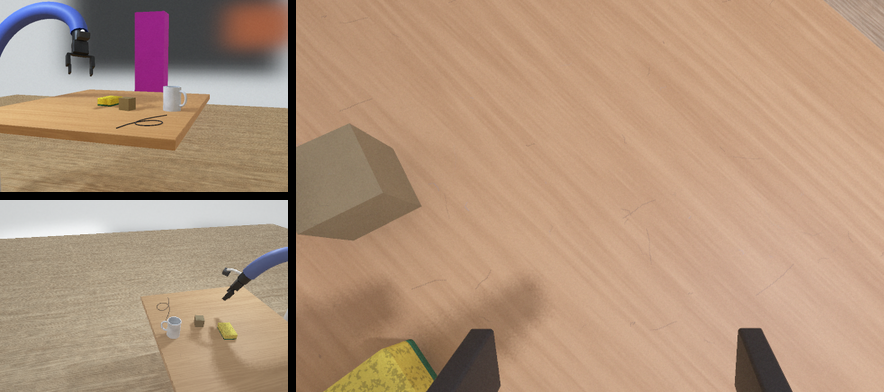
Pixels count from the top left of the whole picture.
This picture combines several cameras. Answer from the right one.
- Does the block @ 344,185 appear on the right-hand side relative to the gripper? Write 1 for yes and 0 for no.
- 0
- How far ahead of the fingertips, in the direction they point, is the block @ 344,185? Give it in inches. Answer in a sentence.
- The approach-axis offset between the TCP and the block @ 344,185 is 4.0in.
